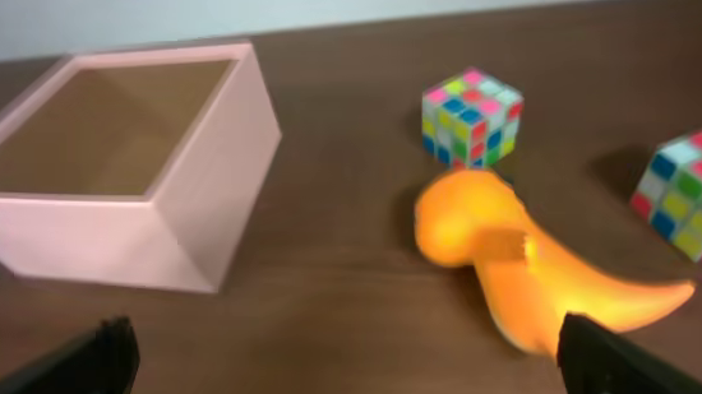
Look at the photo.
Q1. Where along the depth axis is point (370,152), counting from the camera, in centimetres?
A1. The depth of point (370,152) is 39.1 centimetres.

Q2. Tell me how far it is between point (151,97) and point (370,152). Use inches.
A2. The distance from point (151,97) to point (370,152) is 9.0 inches.

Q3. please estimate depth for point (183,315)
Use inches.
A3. Relative to the camera, point (183,315) sits at a depth of 11.8 inches.

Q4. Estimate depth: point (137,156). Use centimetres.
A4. In this image, the depth of point (137,156) is roughly 42.9 centimetres.

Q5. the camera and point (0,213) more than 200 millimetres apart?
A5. yes

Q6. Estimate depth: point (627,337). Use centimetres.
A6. Seen from the camera, point (627,337) lies at a depth of 25.1 centimetres.

